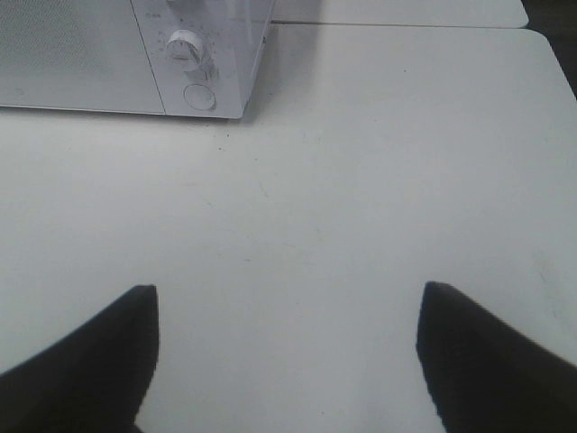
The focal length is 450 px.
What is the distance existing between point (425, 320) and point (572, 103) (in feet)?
1.86

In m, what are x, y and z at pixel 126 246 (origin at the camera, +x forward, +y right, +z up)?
(0.437, -0.156, -0.046)

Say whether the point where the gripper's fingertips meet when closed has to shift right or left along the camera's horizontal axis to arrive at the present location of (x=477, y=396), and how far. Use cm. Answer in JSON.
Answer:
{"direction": "right", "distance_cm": 3.8}

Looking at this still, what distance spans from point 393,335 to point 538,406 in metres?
0.32

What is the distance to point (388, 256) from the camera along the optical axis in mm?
420

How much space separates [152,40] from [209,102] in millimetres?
89

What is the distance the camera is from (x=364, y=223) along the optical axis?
446mm

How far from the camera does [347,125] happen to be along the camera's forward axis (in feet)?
1.78

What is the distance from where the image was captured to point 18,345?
377 millimetres

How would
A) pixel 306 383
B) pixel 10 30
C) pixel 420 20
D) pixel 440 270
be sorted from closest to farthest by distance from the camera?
pixel 306 383 → pixel 440 270 → pixel 10 30 → pixel 420 20

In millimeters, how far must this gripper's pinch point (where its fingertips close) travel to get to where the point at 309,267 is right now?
297

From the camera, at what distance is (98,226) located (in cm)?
45.3

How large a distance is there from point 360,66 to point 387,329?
0.38m

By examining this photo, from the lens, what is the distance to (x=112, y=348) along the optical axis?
0.09 metres

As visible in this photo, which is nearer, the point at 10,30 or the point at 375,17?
the point at 10,30

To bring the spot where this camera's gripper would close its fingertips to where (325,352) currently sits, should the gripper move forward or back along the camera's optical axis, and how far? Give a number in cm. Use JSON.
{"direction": "forward", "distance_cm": 24.3}

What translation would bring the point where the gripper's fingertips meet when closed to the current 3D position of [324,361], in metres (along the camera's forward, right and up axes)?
(0.239, 0.028, -0.098)

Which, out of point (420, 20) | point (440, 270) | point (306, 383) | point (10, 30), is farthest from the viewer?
point (420, 20)

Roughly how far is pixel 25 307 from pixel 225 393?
197mm

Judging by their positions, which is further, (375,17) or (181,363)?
(375,17)

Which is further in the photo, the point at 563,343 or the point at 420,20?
the point at 420,20

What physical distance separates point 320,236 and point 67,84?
1.106ft

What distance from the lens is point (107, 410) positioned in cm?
8.9

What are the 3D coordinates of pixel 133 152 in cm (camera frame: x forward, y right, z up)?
(52.3, -17.8, 5.4)

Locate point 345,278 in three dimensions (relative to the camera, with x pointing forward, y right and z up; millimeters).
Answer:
(407, 52, -72)

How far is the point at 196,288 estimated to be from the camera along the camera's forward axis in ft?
1.33

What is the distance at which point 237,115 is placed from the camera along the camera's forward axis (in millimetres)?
526
